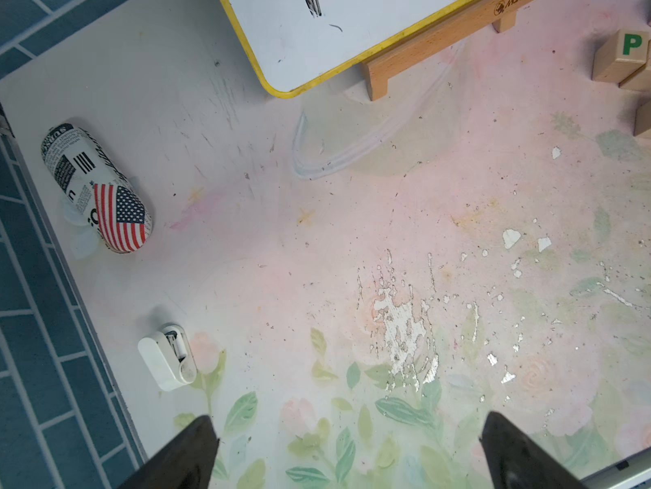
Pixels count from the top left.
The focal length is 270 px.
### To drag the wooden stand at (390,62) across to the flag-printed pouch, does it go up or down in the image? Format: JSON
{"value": "down"}

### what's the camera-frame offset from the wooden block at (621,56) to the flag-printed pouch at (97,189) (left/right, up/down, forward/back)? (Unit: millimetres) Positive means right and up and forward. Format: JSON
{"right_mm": -537, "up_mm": -112, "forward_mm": 31}

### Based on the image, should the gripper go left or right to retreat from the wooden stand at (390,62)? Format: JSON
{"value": "left"}

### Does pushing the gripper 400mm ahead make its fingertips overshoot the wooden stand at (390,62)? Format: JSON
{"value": true}

